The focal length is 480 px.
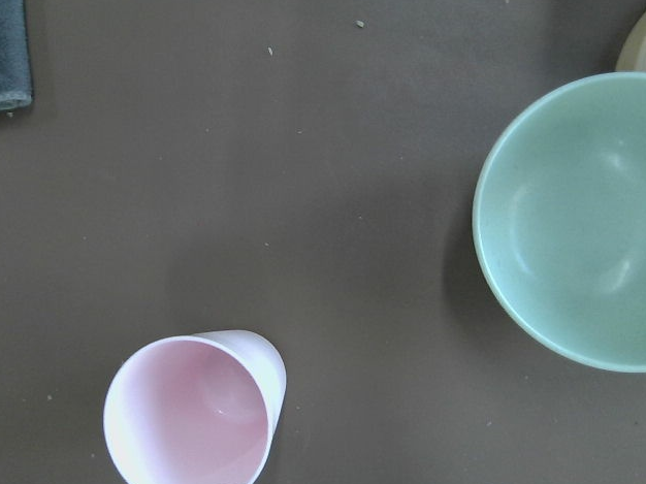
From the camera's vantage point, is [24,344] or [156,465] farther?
[24,344]

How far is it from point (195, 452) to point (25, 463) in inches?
5.72

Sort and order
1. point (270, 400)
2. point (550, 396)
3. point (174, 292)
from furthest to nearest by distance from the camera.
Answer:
point (174, 292) → point (550, 396) → point (270, 400)

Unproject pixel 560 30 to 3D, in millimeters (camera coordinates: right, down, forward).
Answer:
(136, -121, 273)

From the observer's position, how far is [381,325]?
11.02 inches

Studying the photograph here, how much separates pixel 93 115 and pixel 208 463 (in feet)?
0.736

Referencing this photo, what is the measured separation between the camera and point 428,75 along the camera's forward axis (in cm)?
28.1

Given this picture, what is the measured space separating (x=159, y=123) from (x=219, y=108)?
0.131ft

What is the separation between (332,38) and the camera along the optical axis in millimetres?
289

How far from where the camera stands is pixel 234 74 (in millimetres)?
296

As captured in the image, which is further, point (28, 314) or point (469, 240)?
point (28, 314)

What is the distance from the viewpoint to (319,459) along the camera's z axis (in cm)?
28.2

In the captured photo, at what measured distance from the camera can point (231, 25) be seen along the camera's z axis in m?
0.297

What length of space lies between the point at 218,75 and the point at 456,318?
20.6 centimetres

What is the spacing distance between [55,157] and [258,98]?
0.140 meters

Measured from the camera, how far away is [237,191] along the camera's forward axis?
0.294 m

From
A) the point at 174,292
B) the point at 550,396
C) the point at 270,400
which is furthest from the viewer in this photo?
the point at 174,292

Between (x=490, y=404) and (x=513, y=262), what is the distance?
0.082 m

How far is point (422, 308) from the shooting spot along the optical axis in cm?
27.7

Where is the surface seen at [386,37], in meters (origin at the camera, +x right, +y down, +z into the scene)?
(0.038, -0.122, 0.285)

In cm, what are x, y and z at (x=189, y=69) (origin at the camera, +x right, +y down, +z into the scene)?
(-8.4, -10.9, 30.0)

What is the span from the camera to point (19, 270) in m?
0.311

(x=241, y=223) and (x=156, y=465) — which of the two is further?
(x=241, y=223)
